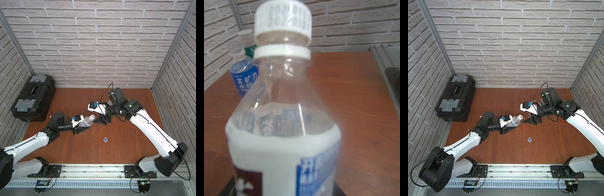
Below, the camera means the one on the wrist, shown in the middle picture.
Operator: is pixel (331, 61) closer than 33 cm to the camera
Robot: No.
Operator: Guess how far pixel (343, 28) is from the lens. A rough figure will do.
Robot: It's roughly 23 in from the lens.
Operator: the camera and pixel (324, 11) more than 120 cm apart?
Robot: No.
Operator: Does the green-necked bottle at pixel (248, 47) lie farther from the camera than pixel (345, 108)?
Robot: No.
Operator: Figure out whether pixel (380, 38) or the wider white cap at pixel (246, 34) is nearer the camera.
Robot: the wider white cap at pixel (246, 34)
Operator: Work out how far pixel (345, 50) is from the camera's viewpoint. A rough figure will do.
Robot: 26 in or so.
